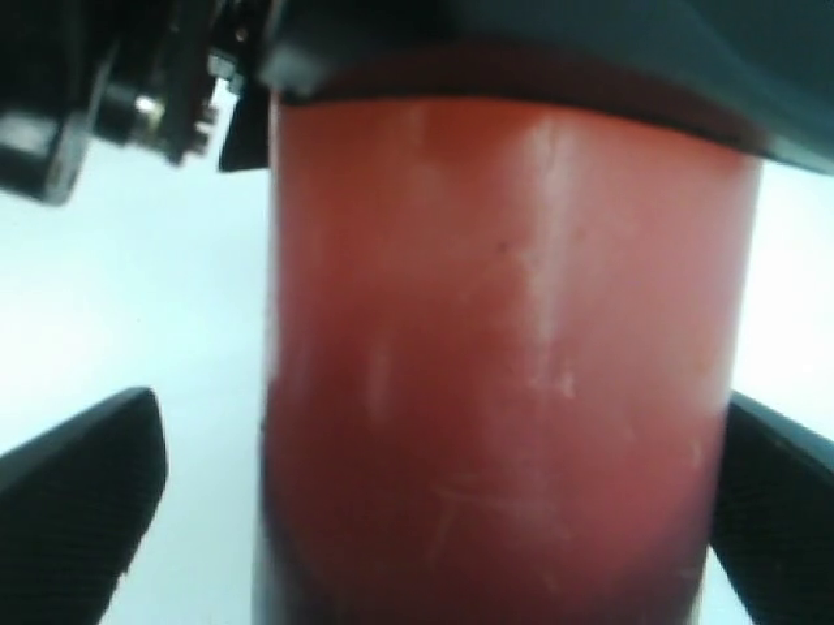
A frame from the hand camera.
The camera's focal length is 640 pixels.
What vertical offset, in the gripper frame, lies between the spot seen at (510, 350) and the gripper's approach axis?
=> Up by 0.042 m
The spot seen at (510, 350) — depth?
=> About 0.071 m
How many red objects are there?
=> There is one red object.
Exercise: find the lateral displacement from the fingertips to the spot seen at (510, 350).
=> Right by 0.009 m
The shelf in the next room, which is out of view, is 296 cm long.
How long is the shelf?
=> 296 cm
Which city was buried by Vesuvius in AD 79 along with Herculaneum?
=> Pompeii was buried by the eruption of Vesuvius in AD 79.
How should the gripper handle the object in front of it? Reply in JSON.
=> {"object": "smooth red cylinder-like object", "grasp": "close the fingers evenly on both sides", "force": "gentle but firm", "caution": "the shiny surface may slip"}
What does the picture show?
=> A blurry close-up shows a smooth, shiny red object between dark gripper parts against a pale, whitish background.
